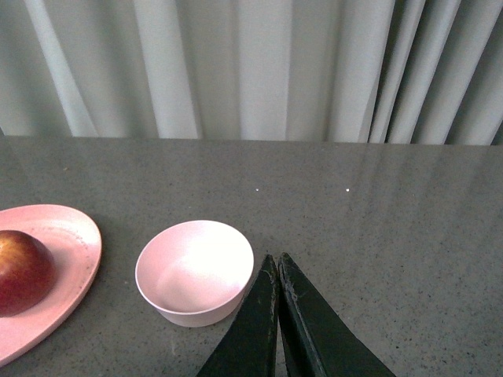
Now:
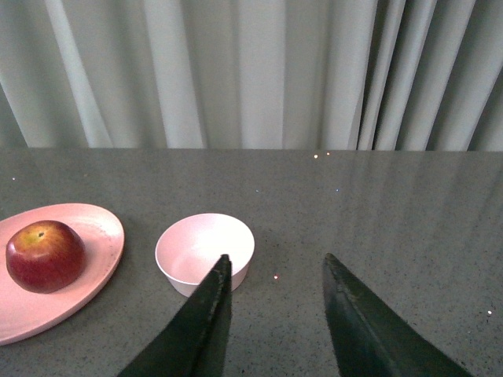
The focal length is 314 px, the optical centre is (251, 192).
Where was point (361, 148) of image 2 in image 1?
[373, 141]
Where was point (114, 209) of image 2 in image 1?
[95, 209]
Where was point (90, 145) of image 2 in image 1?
[73, 134]
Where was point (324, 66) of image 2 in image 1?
[336, 47]
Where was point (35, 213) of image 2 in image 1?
[3, 215]
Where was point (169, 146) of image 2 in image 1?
[160, 136]
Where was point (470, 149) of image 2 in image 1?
[494, 143]
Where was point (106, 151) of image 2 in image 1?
[91, 140]
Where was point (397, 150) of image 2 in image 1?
[413, 143]
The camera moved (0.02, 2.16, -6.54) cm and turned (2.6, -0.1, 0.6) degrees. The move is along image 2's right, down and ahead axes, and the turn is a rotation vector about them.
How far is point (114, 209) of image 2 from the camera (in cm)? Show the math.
Match in image 1: (95, 209)
Lens distortion: small
Without the rotation = (95, 209) rotated by (-2.6, 0.1, -0.6) degrees = (95, 225)
Parallax in x = 95 - 114 = -19 px
Pixels from centre = 95 - 251 = -156 px
Depth = (focal length · move right - pixels from centre · move ahead) / parallax = (314 · 0.02 - (-156) · (-6.54)) / (-19) = (6.28 - 1020.24) / (-19) = -1013.96 / (-19) = 53.4 cm
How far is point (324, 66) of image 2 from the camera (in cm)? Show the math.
Match in image 1: (336, 47)
Lens distortion: small
Without the rotation = (336, 47) rotated by (-2.6, 0.1, -0.6) degrees = (333, 63)
Parallax in x = 333 - 324 = 9 px, too small to triangulate
Estimated depth ≈ 62.0 cm
